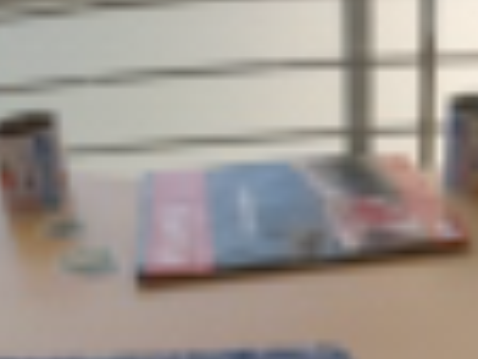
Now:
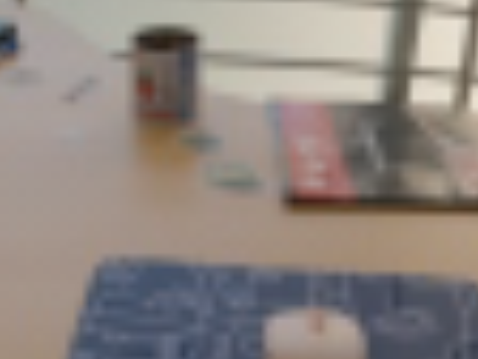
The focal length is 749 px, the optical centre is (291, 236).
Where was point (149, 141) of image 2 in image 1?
[16, 233]
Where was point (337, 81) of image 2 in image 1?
[291, 149]
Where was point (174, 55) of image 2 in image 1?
[29, 141]
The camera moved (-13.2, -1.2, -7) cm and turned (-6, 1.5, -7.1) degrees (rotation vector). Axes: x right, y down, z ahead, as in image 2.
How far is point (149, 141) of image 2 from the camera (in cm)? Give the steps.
In image 1: (16, 233)
Lens distortion: too large to triangulate
Depth ≈ 73.5 cm
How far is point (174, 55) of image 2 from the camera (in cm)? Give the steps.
In image 1: (29, 141)
Lens distortion: too large to triangulate
Depth ≈ 72.7 cm
